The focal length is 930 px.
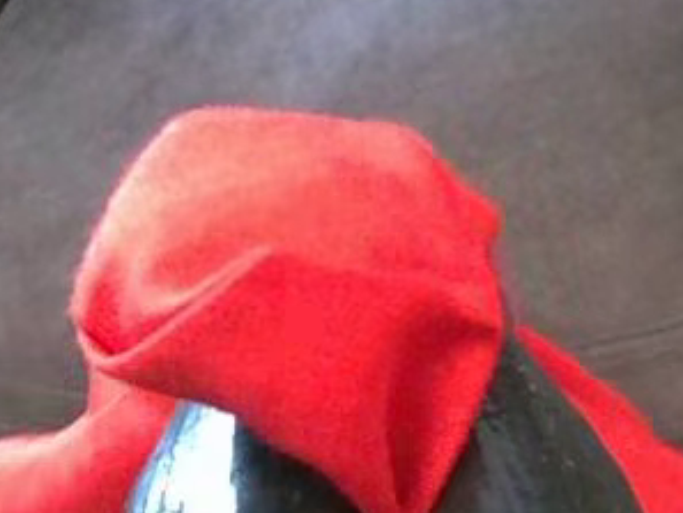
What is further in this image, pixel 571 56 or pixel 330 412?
pixel 571 56

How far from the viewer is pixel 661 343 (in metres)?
0.395

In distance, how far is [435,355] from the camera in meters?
0.061

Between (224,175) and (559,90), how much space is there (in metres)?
0.406

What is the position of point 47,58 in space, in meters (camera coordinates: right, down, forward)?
(-0.207, -0.137, 0.652)

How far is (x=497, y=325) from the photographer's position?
0.062 m

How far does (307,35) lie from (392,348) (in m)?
0.501

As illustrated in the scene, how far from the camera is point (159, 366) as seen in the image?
58 mm

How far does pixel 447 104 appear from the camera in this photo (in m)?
0.469

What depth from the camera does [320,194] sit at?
0.064 meters

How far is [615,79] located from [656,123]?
3.1 centimetres

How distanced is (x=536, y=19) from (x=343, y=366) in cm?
45.0

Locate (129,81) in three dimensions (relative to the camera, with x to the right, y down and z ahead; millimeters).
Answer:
(-135, -110, 594)

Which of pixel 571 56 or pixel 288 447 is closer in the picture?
pixel 288 447

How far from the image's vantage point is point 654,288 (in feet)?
1.313

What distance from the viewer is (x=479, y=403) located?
61mm

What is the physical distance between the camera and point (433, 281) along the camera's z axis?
0.200ft

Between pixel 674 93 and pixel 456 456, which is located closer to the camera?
pixel 456 456

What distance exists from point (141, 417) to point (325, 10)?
1.630 ft

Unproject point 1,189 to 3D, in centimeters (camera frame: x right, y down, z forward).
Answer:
(-21.8, -4.2, 58.6)
